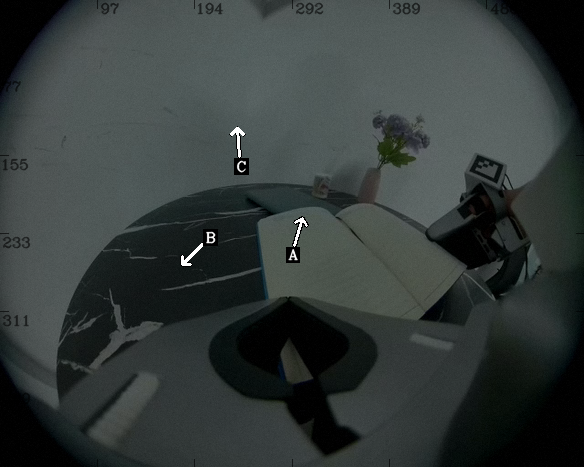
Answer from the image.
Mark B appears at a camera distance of 139 mm.
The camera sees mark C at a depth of 472 mm.
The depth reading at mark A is 220 mm.
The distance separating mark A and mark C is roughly 540 mm.
